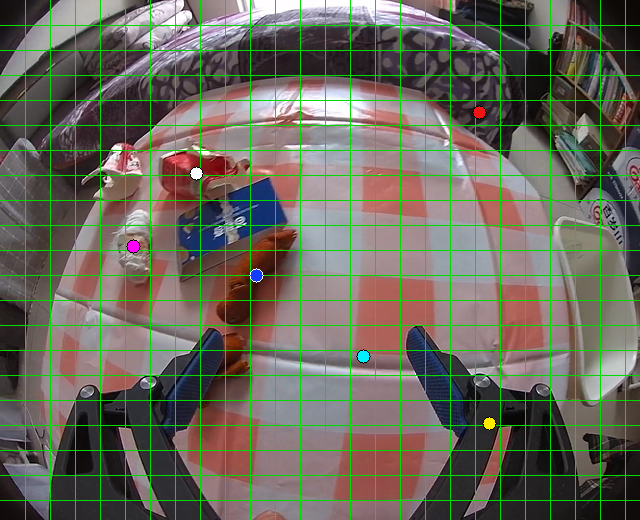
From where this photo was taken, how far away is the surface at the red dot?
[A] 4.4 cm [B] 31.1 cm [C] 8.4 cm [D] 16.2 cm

B

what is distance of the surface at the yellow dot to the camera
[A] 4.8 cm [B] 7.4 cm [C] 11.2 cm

A

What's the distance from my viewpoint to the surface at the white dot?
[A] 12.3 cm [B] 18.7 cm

B

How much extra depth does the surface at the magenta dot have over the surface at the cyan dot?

2.8 cm

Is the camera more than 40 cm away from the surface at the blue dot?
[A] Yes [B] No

B

